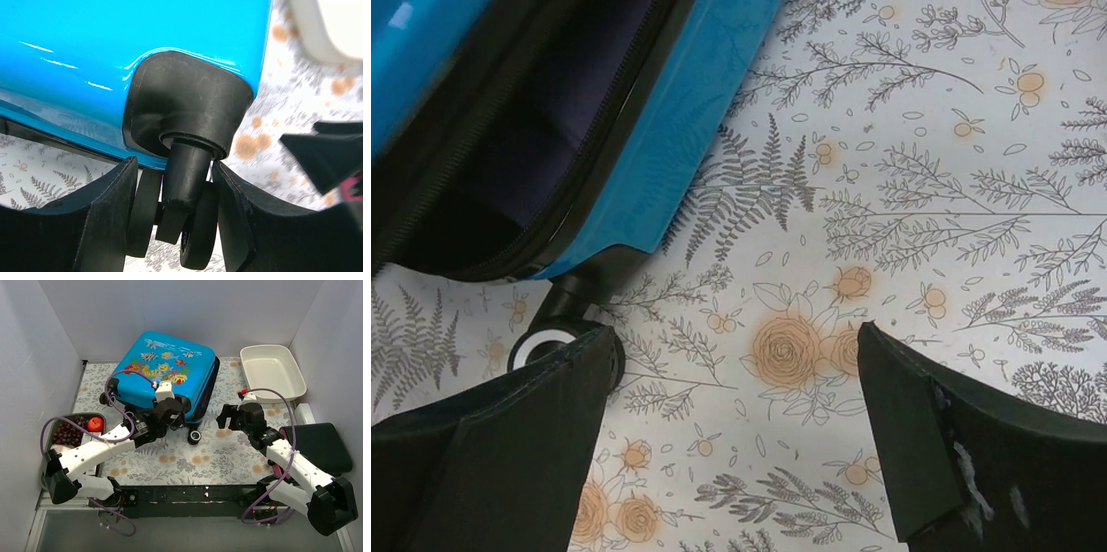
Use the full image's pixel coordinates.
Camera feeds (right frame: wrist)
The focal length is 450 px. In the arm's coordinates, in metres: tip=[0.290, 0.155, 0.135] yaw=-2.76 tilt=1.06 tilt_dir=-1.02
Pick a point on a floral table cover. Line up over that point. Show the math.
Floral table cover: pixel (889, 171)
Where the gripper would land: (799, 346)
Gap right in the image ~ 0.055 m
Gap up in the image ~ 0.101 m
Image right, in the arm's axes = (cos(yaw), sin(yaw)) = (cos(-2.76), sin(-2.76)) = (-0.928, -0.372)
Image up, in the arm's axes = (-sin(yaw), cos(yaw)) = (0.372, -0.928)
Move = gap right * image right + gap up * image up = 0.055 * (-0.928, -0.372) + 0.101 * (0.372, -0.928) = (-0.013, -0.114) m
Goal = tip + move = (0.290, 0.155) + (-0.013, -0.114) = (0.277, 0.041) m
Distance to move = sqrt((-0.013)**2 + (-0.114)**2) = 0.115 m
Lined up already (within 0.02 m)? 0.115 >= 0.02, so no
